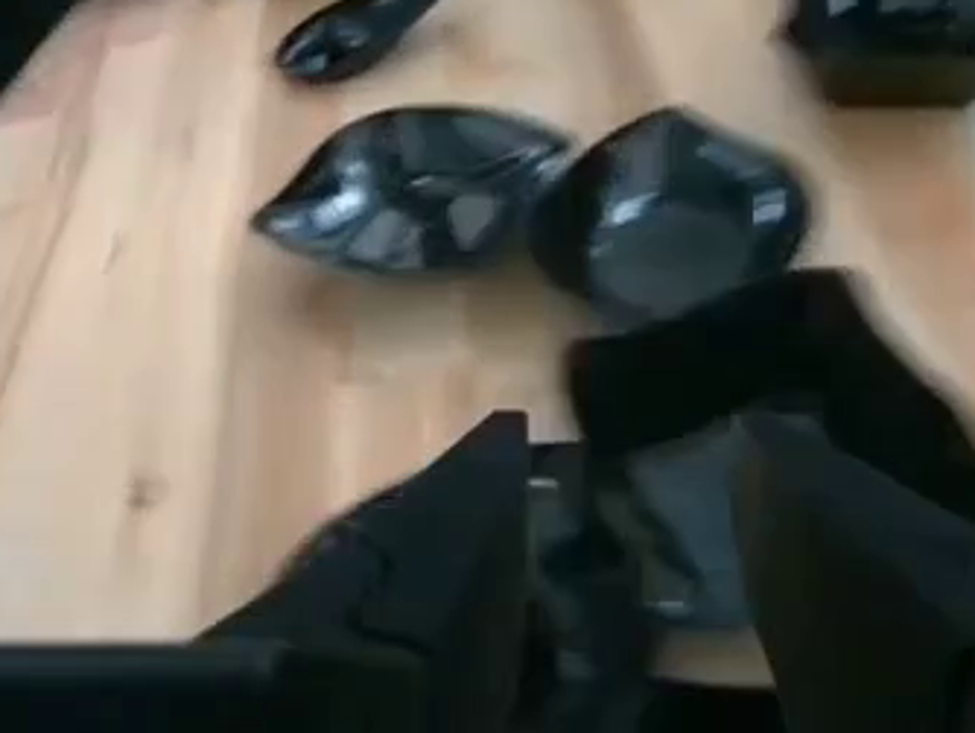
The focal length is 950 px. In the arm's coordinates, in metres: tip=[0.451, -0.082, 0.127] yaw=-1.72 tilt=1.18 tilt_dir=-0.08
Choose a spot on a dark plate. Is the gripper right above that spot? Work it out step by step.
Dark plate: pixel (652, 532)
Where the gripper would land: below the image
Error right in the image ≈ -0.005 m
Error up in the image ≈ 0.069 m
Image right, in the arm's axes = (cos(yaw), sin(yaw)) = (cos(-1.72), sin(-1.72)) = (-0.149, -0.989)
Image up, in the arm's axes = (-sin(yaw), cos(yaw)) = (0.989, -0.149)
Move = error right · image right + error up · image up = -0.005 · (-0.149, -0.989) + 0.069 · (0.989, -0.149) = (0.069, -0.005) m
Target = tip + move = (0.451, -0.082) + (0.069, -0.005) = (0.520, -0.087) m
Distance to move = √(0.069² + (-0.005)²) = 0.069 m
Lined up (within 0.02 m)? 0.069 ≥ 0.02, so no
